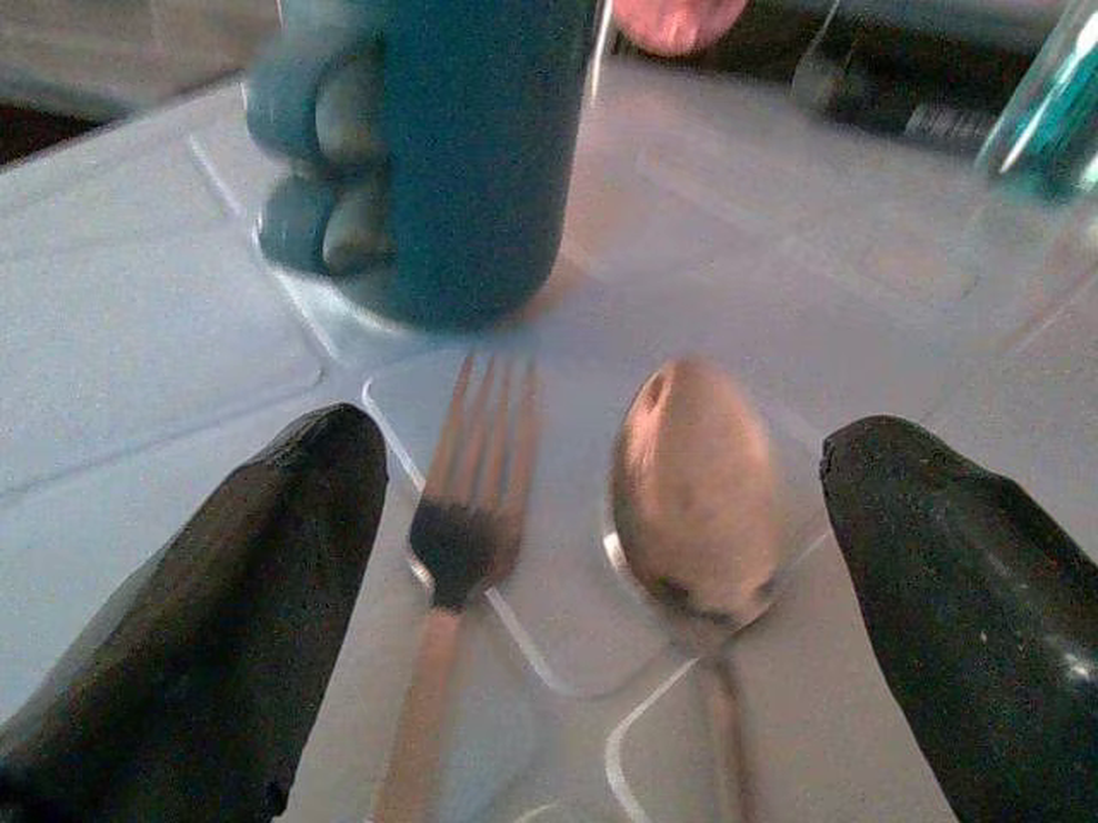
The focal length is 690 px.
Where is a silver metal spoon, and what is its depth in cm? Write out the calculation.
Position in the image: (692, 472)
Edge pixels: (636, 585), (773, 593)
Size in pixels = √((773 - 636)² + (593 - 585)²) = 137 px
Actual size ≈ 2.7 cm
Depth = focal length · actual size / size in pixels = 690 · 2.7 / 137 = 13.6 cm
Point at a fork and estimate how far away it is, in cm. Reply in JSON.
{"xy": [470, 513], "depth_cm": 14.3}
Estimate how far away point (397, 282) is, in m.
0.179
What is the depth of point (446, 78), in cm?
14.8
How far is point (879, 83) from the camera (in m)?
0.468
